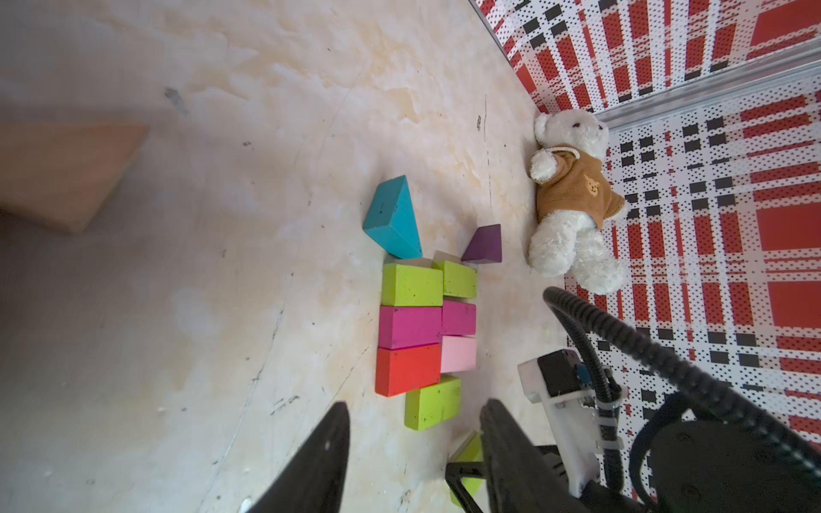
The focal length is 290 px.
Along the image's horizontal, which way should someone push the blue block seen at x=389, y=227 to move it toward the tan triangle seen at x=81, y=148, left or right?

Left

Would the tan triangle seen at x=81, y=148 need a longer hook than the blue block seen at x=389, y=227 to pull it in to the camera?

No

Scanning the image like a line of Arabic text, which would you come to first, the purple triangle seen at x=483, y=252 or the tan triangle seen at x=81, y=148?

The purple triangle

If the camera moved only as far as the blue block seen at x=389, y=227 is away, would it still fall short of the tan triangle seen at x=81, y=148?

No

